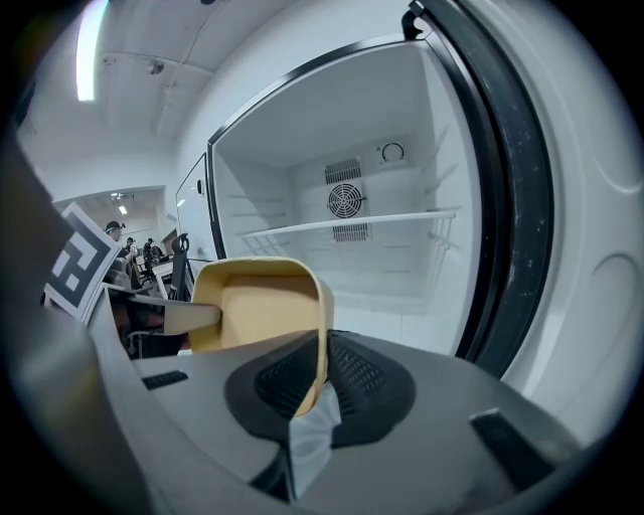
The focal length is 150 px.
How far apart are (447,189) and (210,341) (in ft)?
1.099

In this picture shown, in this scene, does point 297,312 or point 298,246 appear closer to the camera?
point 297,312

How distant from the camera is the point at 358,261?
1.242ft

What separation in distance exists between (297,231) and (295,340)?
0.372 metres

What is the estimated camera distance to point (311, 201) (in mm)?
392

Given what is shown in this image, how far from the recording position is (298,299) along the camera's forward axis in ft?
0.460

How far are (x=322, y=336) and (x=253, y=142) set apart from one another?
0.344 meters

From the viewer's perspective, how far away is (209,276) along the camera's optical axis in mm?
152

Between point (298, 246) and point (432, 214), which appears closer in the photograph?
point (432, 214)

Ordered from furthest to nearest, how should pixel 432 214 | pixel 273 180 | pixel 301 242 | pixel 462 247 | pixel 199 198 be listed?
pixel 199 198, pixel 301 242, pixel 273 180, pixel 432 214, pixel 462 247

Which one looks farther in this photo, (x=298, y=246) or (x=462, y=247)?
(x=298, y=246)

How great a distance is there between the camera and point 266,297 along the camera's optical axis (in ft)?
0.487

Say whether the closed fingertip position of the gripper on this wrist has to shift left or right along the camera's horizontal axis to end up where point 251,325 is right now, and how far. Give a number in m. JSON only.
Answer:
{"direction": "left", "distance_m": 0.070}

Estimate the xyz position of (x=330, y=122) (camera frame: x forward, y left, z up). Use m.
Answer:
(0.220, -0.014, 0.239)

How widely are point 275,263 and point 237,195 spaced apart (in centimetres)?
24.7

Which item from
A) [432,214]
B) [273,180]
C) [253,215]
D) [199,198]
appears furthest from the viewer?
[199,198]

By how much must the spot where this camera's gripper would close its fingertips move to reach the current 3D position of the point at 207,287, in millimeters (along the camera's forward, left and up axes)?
(45, 128, 16)

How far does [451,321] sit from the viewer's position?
140mm

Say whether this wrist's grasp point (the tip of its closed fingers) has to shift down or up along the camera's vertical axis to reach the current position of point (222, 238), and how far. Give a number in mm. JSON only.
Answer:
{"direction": "up", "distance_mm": 86}

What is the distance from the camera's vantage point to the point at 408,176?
0.273 m

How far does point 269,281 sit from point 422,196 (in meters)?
0.322

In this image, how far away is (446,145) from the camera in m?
0.113

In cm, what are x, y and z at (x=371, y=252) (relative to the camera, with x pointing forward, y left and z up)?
(35.8, -11.9, 0.6)

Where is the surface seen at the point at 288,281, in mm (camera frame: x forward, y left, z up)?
(146, 34, -25)

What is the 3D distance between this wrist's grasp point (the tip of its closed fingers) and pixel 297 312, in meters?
0.036

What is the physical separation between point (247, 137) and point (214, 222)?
178mm

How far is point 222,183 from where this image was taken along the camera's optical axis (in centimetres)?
25.5
